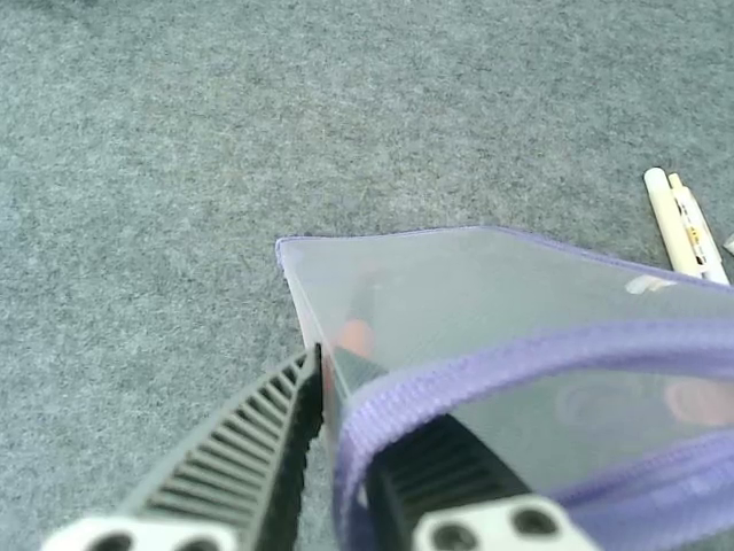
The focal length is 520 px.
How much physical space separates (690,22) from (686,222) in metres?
0.17

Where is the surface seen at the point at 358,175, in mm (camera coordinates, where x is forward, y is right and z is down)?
(313, -4, -61)

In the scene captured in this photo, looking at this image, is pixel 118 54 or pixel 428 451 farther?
pixel 118 54

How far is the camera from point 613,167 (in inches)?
12.60

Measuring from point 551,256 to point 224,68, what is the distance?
23.5cm

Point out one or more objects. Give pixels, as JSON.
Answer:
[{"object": "purple-trimmed pouch", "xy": [494, 299]}]

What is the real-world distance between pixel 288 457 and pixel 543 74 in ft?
1.06

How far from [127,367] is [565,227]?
25.5 centimetres

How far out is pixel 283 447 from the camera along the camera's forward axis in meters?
0.10

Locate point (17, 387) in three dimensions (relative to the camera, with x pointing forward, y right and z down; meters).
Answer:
(0.265, -0.178, 0.057)

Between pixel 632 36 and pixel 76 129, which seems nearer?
pixel 76 129

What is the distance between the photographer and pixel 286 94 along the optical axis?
331 mm

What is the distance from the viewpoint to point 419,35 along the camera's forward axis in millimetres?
351

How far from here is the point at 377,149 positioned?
319mm

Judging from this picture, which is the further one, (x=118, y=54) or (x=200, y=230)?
(x=118, y=54)

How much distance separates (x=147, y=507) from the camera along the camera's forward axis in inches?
3.13

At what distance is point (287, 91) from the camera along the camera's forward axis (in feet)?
1.09

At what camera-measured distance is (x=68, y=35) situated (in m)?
0.34
